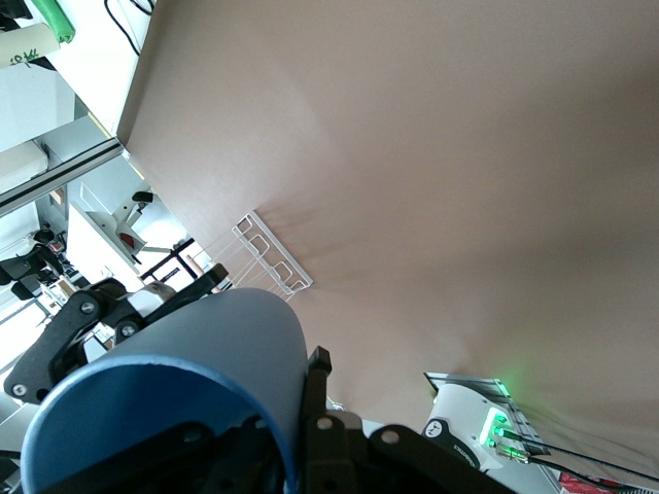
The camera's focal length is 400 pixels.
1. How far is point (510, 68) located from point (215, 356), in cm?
44.0
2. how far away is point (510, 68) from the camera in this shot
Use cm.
41.9
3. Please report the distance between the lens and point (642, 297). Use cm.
48.6
